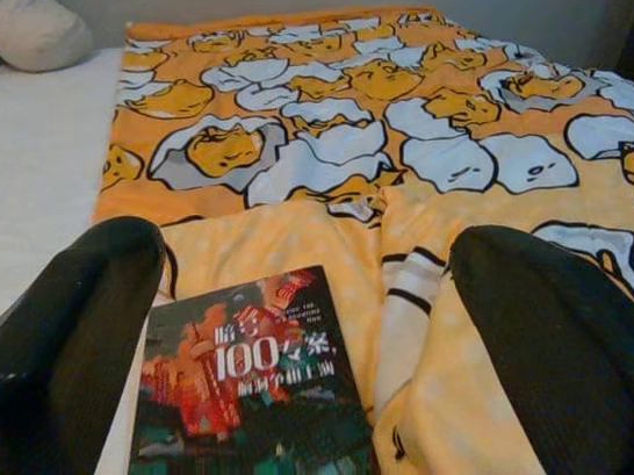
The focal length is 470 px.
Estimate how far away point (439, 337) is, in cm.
24.7
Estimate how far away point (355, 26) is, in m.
1.080
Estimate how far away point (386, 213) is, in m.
0.403
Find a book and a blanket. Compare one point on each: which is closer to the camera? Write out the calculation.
Book: at (250, 390), depth ≈ 29.7 cm
Blanket: at (340, 141), depth ≈ 60.4 cm
Comparison: 29.7 < 60.4
Closer: book
